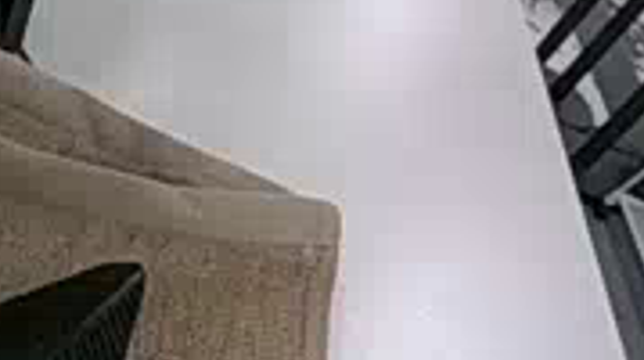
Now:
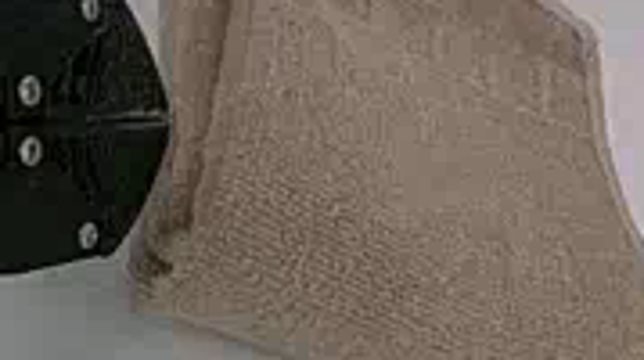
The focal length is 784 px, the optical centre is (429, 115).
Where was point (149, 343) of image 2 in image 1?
out of view
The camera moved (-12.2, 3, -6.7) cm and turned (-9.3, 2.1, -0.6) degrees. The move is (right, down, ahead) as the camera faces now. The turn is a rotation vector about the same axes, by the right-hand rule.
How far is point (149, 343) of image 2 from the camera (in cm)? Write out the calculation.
Same point in image 1: out of view, so can't triangulate
Depth ≈ 21.6 cm
